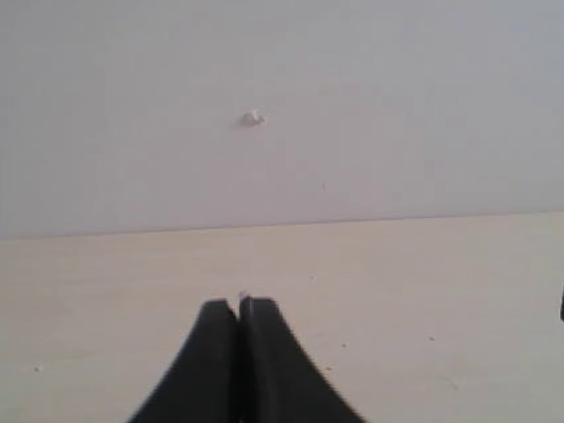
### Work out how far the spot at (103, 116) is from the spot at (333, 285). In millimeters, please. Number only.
277

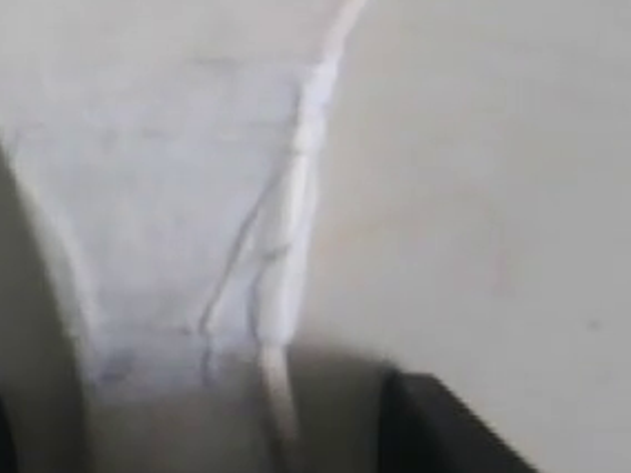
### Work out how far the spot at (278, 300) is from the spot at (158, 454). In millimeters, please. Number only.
20

